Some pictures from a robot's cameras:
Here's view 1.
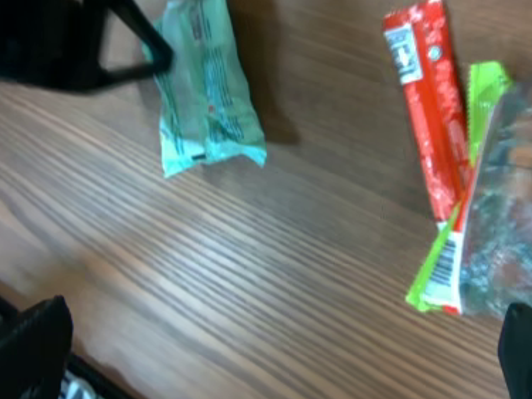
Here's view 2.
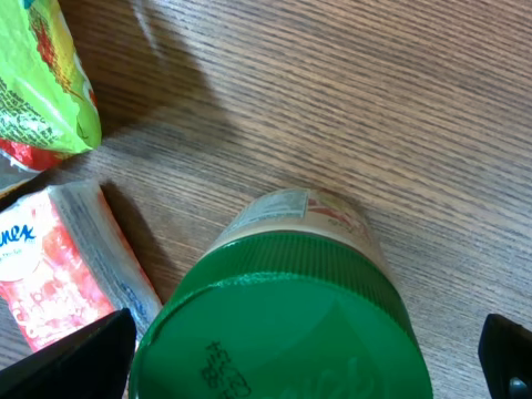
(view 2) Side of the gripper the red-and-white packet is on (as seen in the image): left
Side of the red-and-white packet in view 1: right.
